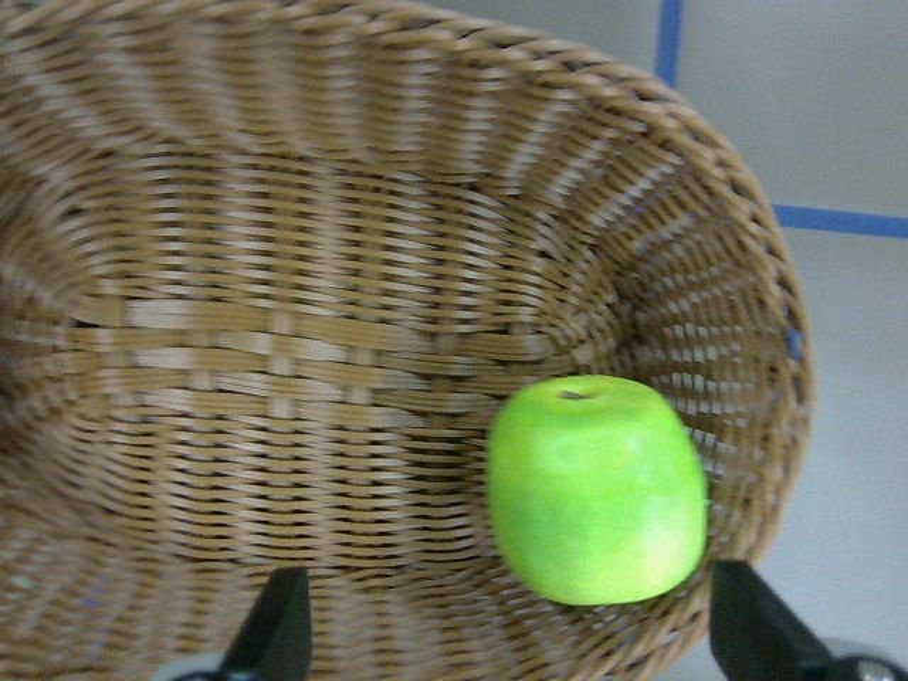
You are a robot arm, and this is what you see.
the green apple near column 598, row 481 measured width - 8 cm
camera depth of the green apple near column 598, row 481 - 22 cm
